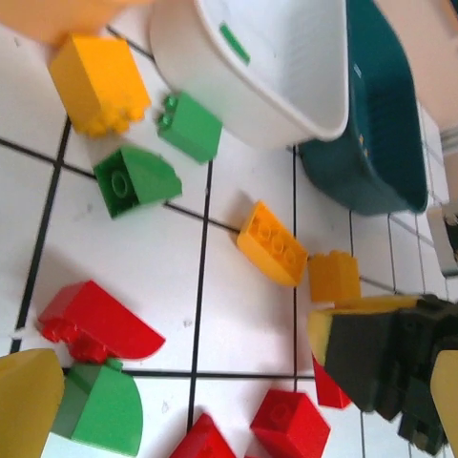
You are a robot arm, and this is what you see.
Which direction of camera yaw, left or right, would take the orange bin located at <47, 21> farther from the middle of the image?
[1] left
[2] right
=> 2
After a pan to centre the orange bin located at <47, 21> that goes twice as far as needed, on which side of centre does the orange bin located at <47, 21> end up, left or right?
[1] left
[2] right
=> 2
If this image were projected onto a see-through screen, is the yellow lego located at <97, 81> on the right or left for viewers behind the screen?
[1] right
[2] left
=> 1
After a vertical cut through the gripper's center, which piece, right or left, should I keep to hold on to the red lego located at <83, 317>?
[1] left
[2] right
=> 1
